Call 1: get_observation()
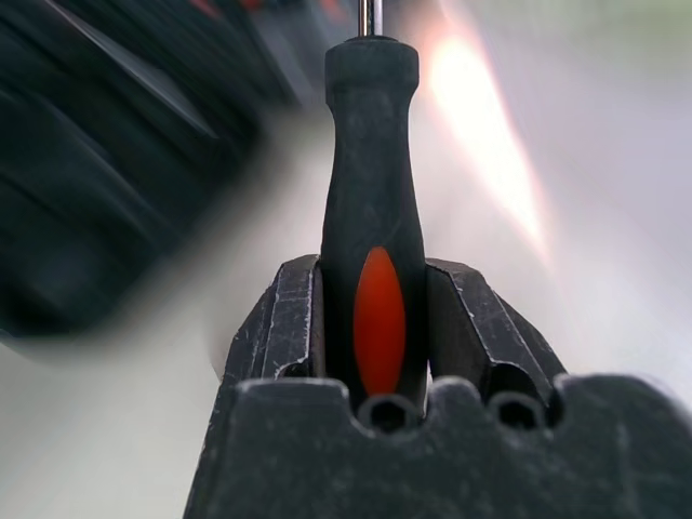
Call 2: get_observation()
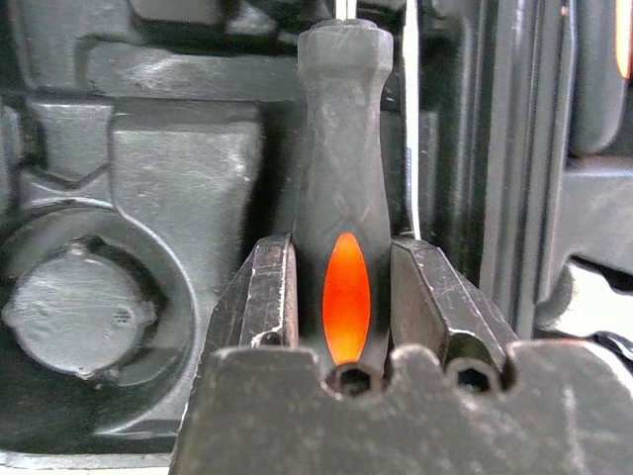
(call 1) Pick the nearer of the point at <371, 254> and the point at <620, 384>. the point at <620, 384>
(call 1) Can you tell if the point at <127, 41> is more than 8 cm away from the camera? yes
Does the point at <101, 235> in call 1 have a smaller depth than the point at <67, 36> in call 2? no
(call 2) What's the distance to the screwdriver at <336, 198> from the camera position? 8.4 cm
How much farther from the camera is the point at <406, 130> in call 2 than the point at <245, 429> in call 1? 5.0 cm
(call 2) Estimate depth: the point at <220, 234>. 9.3 cm
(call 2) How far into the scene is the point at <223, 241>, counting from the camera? 9.4 cm
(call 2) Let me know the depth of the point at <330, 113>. 8.3 cm
